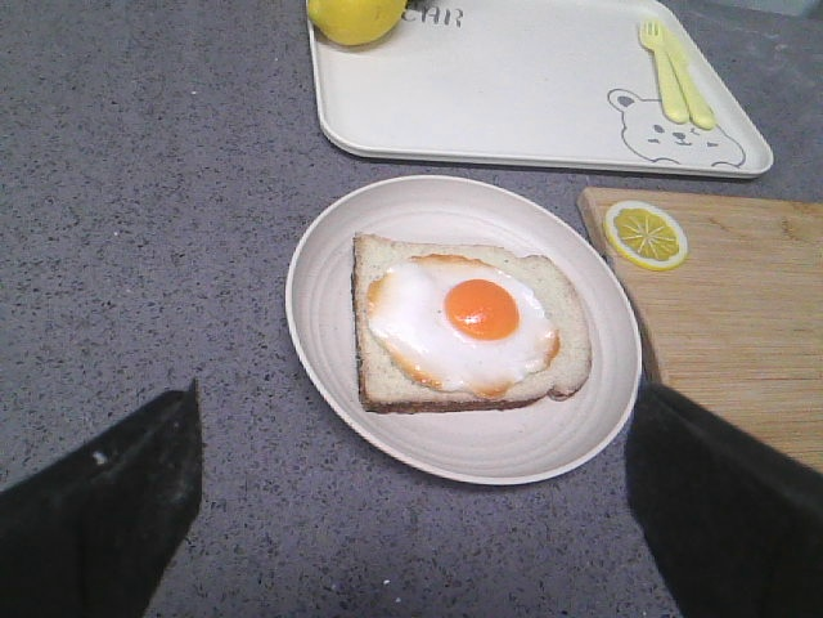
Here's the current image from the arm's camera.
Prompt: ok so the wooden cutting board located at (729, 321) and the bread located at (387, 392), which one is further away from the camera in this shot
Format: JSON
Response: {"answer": "wooden cutting board"}

